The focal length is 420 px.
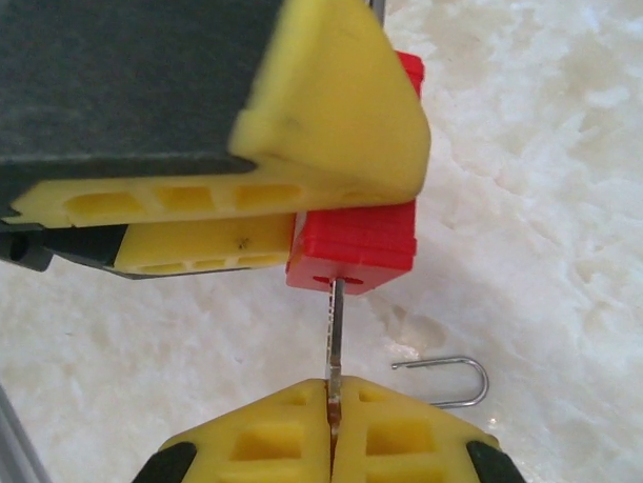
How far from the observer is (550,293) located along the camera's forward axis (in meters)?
0.256

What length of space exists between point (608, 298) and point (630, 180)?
3.06 inches

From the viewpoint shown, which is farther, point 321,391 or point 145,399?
point 145,399

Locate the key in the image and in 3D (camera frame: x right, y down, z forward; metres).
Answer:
[336,338], at (0.003, 0.021, 0.088)

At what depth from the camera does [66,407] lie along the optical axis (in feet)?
1.088

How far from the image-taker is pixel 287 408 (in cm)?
7.5

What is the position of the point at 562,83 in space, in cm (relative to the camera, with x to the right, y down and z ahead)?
(16.9, -11.1, 28.7)

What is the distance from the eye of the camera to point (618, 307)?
24.3cm

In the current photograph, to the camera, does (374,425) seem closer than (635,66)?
Yes

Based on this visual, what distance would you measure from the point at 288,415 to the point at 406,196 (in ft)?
0.142

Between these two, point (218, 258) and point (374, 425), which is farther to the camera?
point (218, 258)

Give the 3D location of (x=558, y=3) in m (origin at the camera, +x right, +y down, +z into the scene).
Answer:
(0.175, -0.176, 0.303)

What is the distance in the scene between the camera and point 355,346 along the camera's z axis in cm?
28.1

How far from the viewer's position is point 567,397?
239mm

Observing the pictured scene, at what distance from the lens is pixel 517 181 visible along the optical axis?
0.914 feet

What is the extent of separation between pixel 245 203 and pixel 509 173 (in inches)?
10.28

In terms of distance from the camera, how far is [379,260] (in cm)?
7.3

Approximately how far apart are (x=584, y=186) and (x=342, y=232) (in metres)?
0.258
